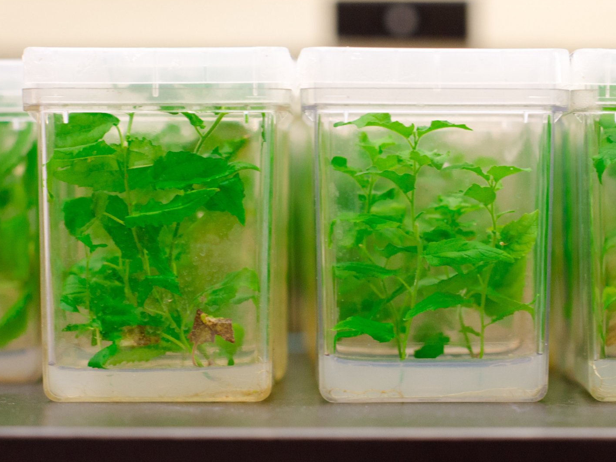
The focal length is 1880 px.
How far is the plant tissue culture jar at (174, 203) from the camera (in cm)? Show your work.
Endpoints: (158, 49), (158, 400)
Actual span ≈ 9.8 cm
Span in pixels = 400 − 49 = 351 px
Distance = focal length × actual span ÷ span in pixels = 1880 × 9.8 ÷ 351 = 52.5 cm
